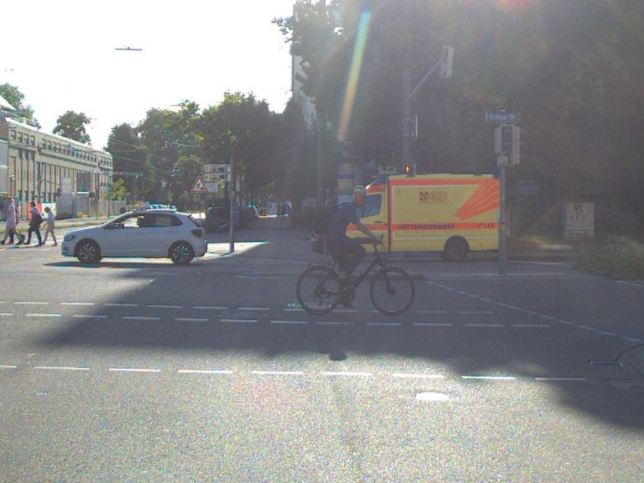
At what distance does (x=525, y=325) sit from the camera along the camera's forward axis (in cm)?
1628

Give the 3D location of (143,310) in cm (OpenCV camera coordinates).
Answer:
(-271, 99, 1754)

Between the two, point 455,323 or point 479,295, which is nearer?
point 455,323

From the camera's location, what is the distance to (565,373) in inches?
465

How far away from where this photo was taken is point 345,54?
159 feet

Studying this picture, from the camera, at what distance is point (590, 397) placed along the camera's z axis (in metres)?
10.3

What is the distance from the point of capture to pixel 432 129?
4690 cm

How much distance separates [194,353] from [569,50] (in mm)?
31921

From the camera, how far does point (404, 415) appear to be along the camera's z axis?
9.10 m

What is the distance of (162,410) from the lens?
9.09m

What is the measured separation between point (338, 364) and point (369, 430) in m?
3.54

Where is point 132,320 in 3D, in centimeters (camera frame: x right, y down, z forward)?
(-260, 104, 1582)

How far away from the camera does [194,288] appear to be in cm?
2177

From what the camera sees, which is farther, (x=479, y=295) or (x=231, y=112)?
(x=231, y=112)

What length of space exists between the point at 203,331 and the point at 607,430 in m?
7.22

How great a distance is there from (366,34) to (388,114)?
3369mm

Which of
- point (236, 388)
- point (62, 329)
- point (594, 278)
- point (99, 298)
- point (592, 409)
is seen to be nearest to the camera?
point (592, 409)

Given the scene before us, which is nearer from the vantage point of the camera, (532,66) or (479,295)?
(479,295)

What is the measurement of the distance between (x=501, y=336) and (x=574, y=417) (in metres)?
5.79

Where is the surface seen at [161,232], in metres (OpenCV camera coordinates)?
(-4.44, -0.25, 31.85)

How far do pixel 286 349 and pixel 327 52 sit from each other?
116 feet

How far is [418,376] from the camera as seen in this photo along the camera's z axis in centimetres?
1133

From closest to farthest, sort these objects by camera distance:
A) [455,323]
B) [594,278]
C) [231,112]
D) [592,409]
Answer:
[592,409], [455,323], [594,278], [231,112]
